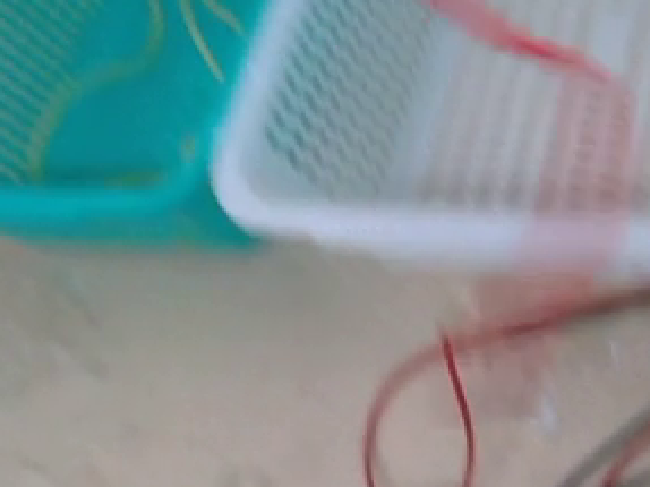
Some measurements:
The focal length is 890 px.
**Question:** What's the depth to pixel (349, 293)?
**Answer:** Its depth is about 46.5 cm.

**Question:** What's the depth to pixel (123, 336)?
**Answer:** Its depth is about 51.9 cm.

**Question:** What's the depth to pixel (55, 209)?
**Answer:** Its depth is about 43.3 cm.

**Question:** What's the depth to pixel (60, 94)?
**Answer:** Its depth is about 63.9 cm.

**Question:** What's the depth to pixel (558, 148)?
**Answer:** Its depth is about 44.6 cm.

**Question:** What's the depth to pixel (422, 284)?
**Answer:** Its depth is about 44.8 cm.

